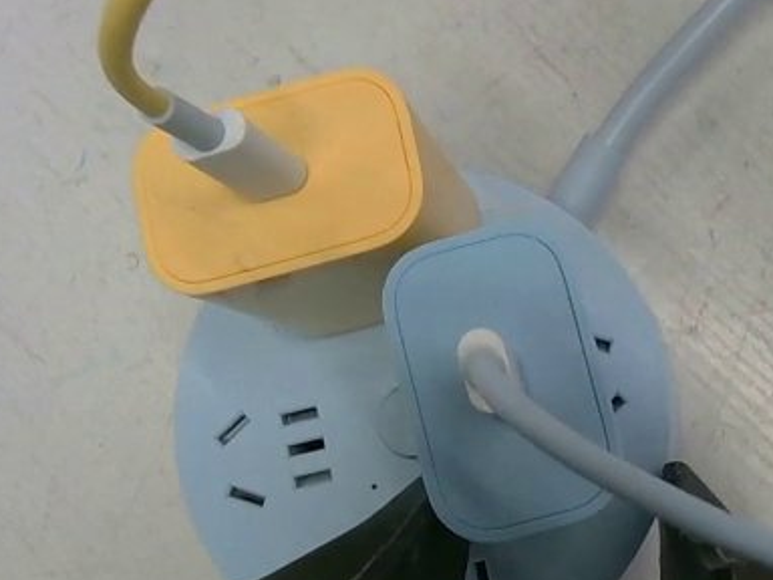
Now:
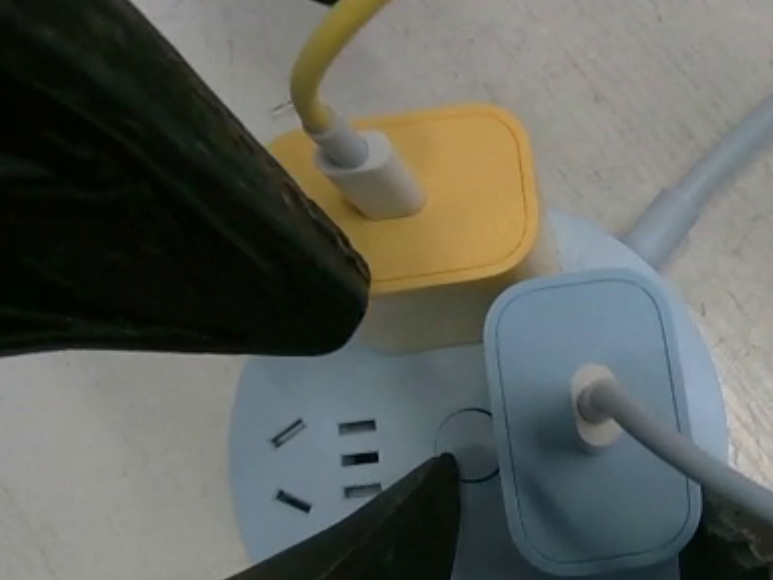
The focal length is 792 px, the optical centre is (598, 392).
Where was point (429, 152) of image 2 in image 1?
moved
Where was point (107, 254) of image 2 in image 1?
moved
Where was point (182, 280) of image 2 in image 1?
moved
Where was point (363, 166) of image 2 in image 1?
moved
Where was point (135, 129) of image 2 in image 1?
moved
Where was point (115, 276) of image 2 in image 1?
moved
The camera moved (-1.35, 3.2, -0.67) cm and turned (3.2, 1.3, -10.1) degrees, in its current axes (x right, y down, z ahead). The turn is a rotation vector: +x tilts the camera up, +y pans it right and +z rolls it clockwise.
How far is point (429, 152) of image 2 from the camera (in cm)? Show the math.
Same point in image 1: it moved, so can't triangulate
Depth by eye ≈ 11.4 cm
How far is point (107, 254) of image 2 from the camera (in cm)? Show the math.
Same point in image 1: it moved, so can't triangulate
Depth by eye ≈ 7.1 cm
